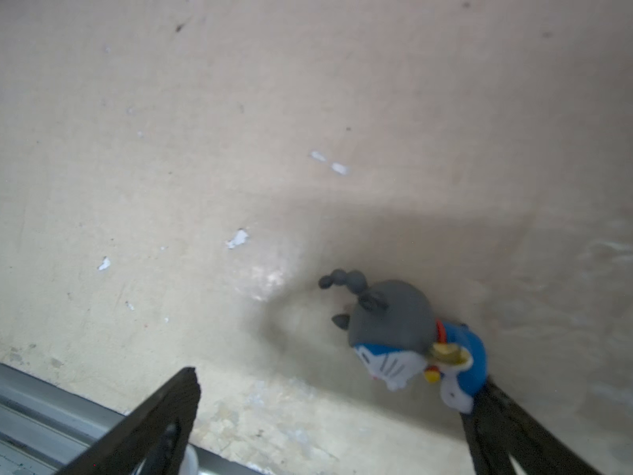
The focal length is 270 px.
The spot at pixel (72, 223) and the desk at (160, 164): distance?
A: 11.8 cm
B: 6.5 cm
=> B
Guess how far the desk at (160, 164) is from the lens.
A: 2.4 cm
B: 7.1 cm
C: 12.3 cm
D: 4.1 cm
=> C
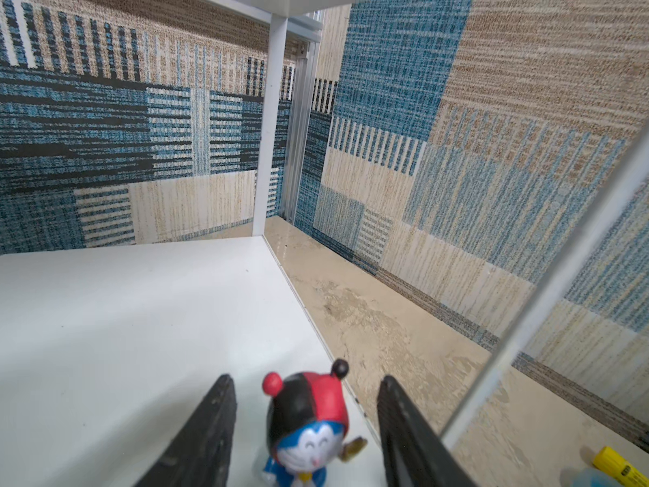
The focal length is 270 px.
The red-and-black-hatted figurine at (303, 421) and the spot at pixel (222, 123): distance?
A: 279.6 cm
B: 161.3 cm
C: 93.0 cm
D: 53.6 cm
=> D
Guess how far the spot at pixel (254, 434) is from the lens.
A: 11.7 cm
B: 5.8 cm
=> A
